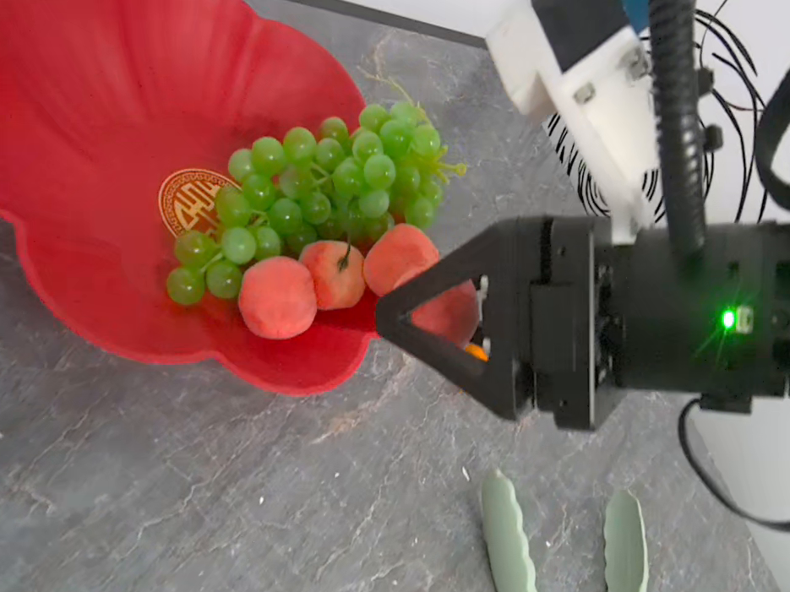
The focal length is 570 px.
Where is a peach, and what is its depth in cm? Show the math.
Pixel: (279, 289)
Edge pixels: (240, 311), (314, 286)
Apparent size = sqrt((314 - 240)**2 + (311 - 286)**2) = 78 px
True size ~ 4.1 cm
Distance = focal length * true size / apparent size = 570 * 4.1 / 78 = 30.0 cm
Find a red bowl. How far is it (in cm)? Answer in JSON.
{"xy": [99, 99], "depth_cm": 31.2}
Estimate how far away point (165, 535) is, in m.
0.26
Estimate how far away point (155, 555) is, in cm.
25.7
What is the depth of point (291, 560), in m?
0.29
